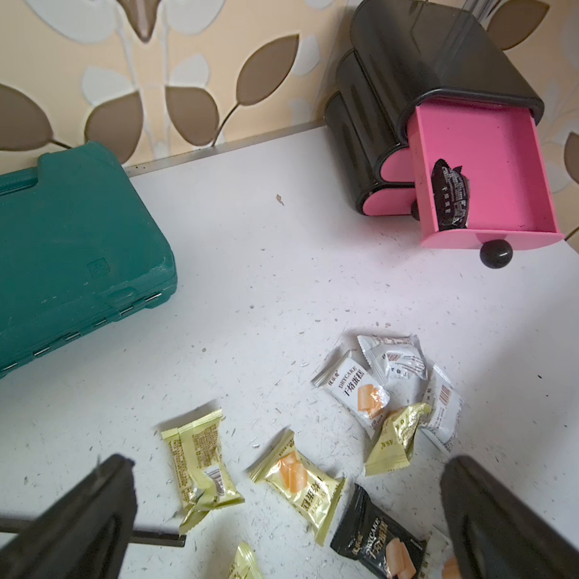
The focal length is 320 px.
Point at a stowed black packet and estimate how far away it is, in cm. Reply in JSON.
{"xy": [451, 195], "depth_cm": 33.9}
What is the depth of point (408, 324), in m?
0.415
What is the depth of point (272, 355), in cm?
35.5
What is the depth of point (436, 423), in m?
0.336
